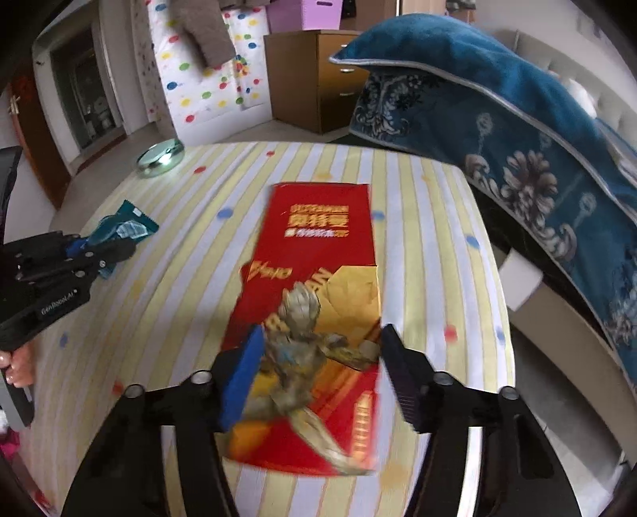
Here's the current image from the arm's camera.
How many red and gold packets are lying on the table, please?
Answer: There is one red and gold packet on the table.
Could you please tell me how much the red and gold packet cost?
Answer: I can't tell what the packet cost from this photo.
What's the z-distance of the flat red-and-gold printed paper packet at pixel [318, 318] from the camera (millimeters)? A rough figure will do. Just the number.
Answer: 122
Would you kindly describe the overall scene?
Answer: A round table with a striped, spotted cover stands in what looks like a bedroom, with a red and gold packet lying near the black gripper jaws. A second hand-held gripper on the left is by a small teal packet, and a round, shiny green object sits near the far edge of the table. Blue patterned bedding is on the right, and a wooden cabinet with drawers is in the background.
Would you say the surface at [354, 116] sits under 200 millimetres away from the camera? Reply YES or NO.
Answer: NO
